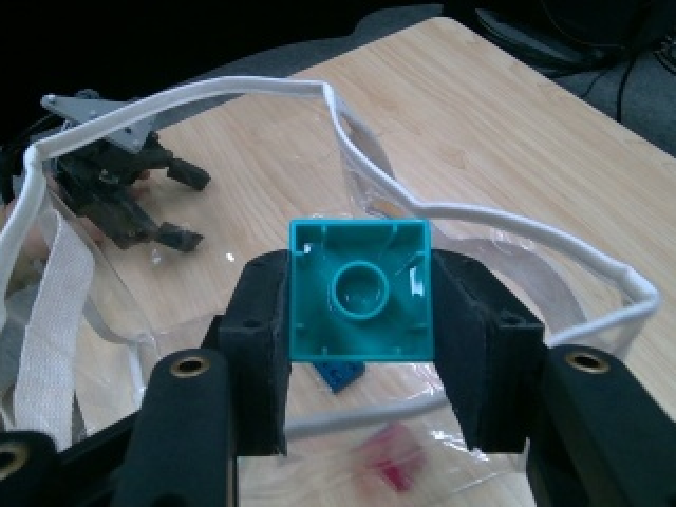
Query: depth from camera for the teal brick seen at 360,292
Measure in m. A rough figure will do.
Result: 0.11 meters
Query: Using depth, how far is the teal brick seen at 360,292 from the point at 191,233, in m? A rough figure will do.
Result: 0.34 meters
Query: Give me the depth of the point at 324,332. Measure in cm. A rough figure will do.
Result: 11 centimeters
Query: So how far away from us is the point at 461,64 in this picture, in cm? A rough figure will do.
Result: 59 centimeters
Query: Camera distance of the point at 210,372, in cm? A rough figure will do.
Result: 7 centimeters
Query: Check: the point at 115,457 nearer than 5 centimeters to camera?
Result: no
